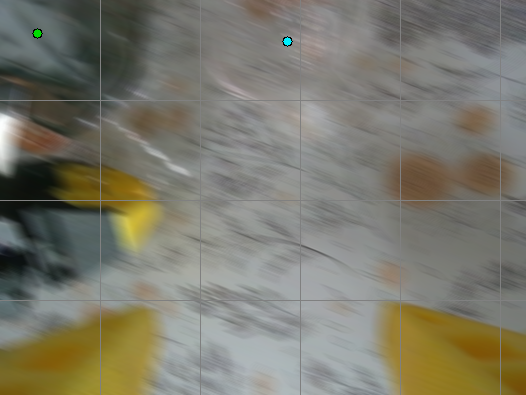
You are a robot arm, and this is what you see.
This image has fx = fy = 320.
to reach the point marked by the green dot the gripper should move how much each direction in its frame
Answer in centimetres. Left by 12.3cm, then up by 7.9cm, then forward by 12.4cm.
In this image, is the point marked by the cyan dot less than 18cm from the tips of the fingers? No.
